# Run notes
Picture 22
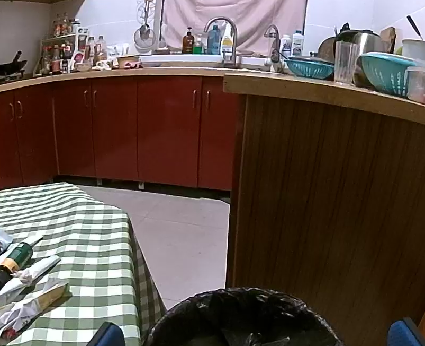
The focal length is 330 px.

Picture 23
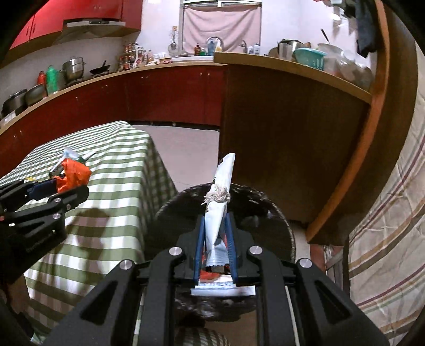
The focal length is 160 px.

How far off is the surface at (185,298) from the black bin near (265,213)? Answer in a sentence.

I'd say 0.19 meters.

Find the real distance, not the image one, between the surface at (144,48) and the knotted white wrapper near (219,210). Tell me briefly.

Estimated: 2.57 meters.

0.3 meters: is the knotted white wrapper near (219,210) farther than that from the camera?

No

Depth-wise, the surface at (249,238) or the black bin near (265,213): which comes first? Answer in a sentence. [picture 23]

The surface at (249,238) is closest.

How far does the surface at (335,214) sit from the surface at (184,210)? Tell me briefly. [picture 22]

Straight line: 1.27 meters.

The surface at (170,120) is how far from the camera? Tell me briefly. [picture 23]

Looks like 1.81 meters.

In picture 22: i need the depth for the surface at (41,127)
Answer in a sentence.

It's about 1.92 meters away.

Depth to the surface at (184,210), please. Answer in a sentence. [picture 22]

The camera is 1.86 meters from the surface at (184,210).

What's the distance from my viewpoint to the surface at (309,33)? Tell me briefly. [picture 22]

2.05 meters from the camera.

